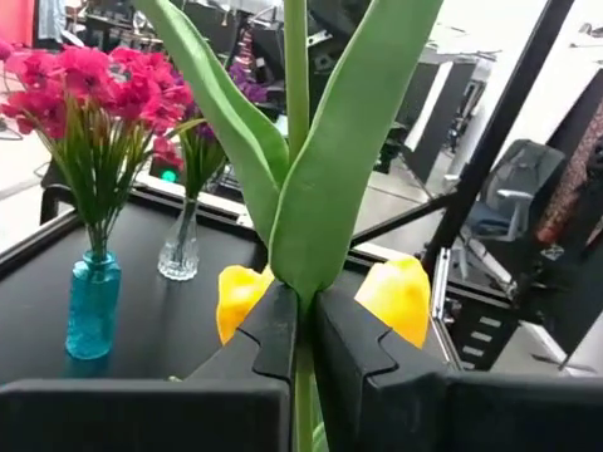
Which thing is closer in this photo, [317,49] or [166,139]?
[166,139]

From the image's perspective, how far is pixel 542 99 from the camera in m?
3.501

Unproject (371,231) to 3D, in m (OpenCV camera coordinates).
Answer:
(0.148, 0.012, 0.899)

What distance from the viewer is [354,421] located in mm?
66

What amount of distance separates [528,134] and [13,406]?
4.054 metres

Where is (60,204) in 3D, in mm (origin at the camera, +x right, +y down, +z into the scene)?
(-476, -44, 764)

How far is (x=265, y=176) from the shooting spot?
0.347 feet

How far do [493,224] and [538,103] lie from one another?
48.35 inches

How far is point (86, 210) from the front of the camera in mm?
403

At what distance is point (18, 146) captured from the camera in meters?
2.991

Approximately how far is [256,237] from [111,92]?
1.969 feet

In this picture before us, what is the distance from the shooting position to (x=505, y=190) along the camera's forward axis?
10.414 ft

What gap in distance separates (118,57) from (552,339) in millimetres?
3086

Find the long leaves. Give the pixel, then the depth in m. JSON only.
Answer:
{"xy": [327, 188], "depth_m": 0.097}

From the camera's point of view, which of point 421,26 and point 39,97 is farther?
point 39,97

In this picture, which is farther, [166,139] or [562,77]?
[562,77]

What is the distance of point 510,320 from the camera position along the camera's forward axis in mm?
947

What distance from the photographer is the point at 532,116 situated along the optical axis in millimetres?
3565
